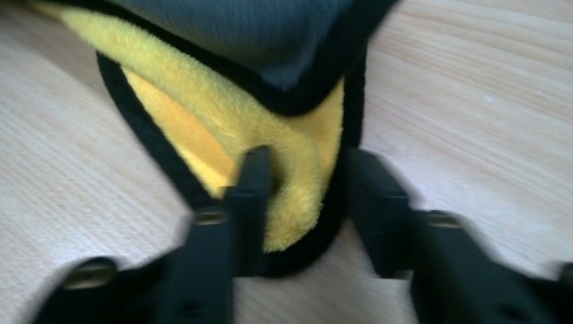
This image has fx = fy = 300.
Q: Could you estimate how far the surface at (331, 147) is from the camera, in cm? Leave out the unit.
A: 10.1
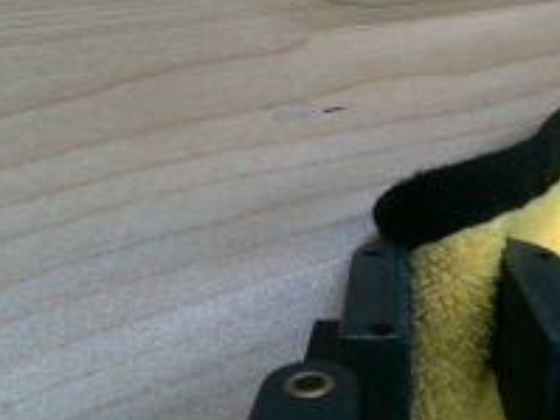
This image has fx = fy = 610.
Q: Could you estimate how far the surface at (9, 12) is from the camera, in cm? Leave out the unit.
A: 13.8
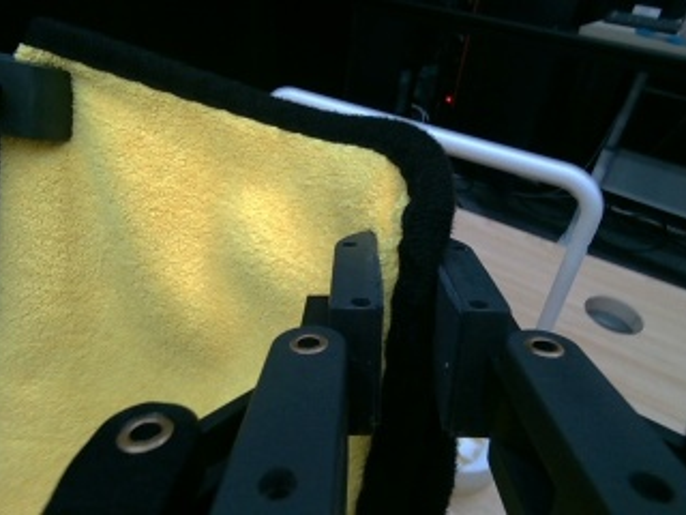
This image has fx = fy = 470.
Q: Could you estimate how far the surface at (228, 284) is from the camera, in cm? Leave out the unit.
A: 14.6
